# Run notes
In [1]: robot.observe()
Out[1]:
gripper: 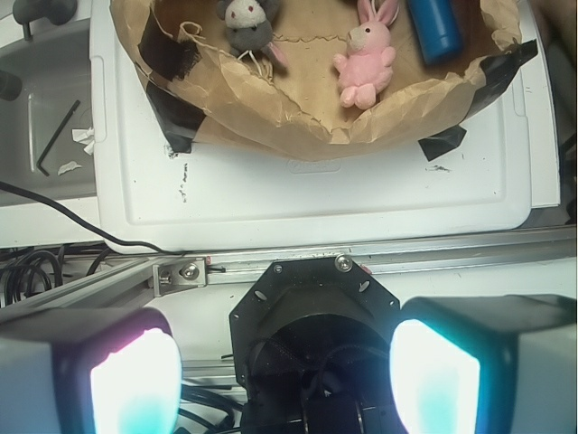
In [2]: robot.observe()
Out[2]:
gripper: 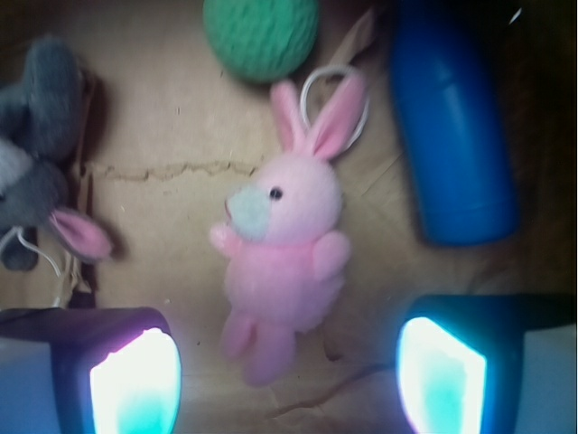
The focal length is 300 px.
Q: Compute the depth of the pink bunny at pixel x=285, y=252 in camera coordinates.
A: about 9.9 cm
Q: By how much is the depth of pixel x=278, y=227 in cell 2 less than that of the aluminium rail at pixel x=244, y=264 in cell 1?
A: 20.4 cm
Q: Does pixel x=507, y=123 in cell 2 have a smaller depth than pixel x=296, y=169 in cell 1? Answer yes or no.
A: yes
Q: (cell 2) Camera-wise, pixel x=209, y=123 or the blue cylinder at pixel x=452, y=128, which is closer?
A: the blue cylinder at pixel x=452, y=128
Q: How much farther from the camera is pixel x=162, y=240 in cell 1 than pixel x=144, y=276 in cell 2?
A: 17.6 cm
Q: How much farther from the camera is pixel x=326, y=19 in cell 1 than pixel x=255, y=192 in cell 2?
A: 18.4 cm
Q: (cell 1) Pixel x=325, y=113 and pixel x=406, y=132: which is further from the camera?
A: pixel x=325, y=113
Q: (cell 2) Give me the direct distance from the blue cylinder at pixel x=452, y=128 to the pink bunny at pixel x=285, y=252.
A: about 6.9 cm
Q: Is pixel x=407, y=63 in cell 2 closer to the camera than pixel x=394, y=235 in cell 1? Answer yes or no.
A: yes
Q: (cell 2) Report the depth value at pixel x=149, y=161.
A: about 12.9 cm
